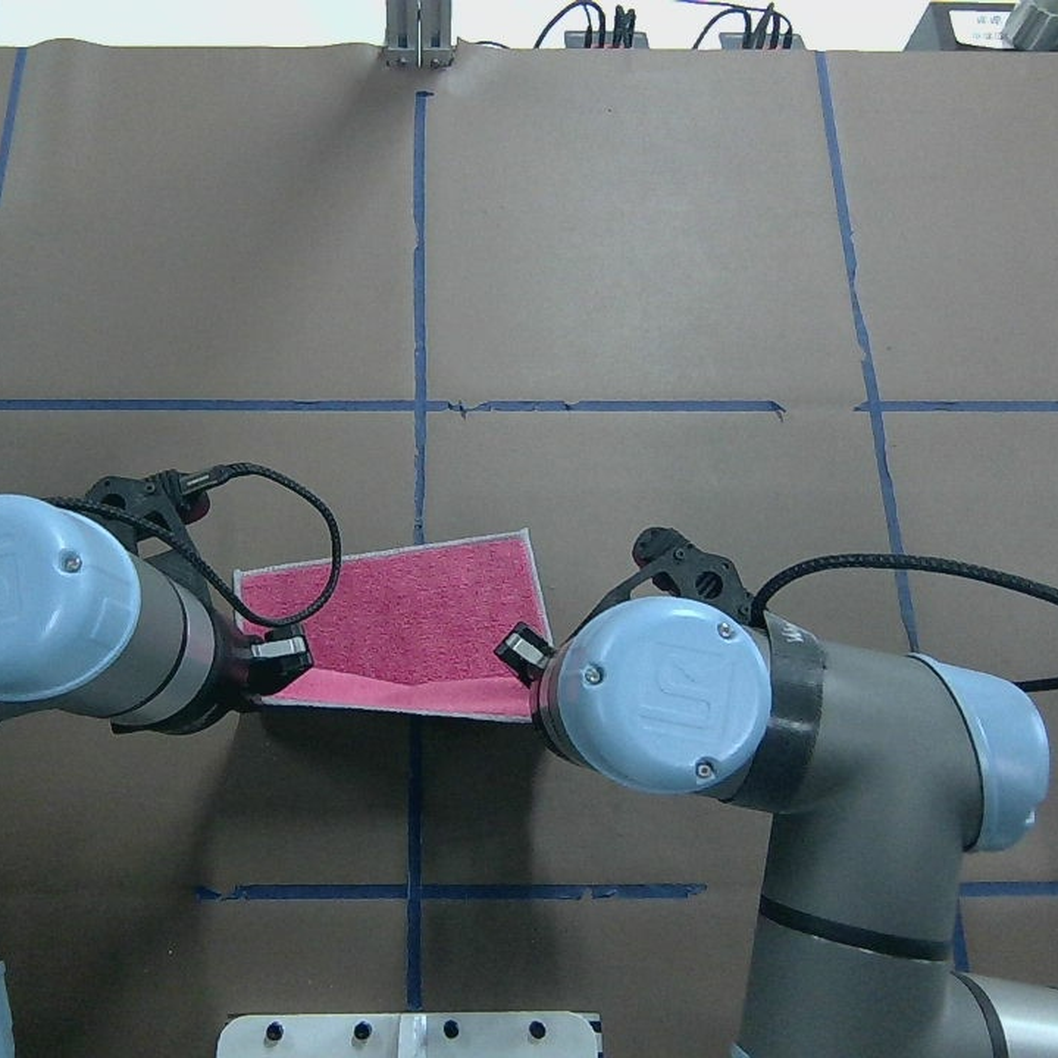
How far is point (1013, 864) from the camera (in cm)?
76.5
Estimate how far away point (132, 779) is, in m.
0.787
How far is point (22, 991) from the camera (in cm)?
73.0
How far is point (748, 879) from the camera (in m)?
0.761
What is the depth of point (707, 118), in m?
1.017
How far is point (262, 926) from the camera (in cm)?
74.7
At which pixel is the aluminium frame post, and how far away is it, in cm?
(418, 33), 99.0 cm
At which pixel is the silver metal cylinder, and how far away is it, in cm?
(1033, 25), 107.8 cm
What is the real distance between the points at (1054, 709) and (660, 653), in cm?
58.2
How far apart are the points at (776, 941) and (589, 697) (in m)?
0.130
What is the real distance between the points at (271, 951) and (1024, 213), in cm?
93.9
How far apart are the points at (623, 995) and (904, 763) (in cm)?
41.2
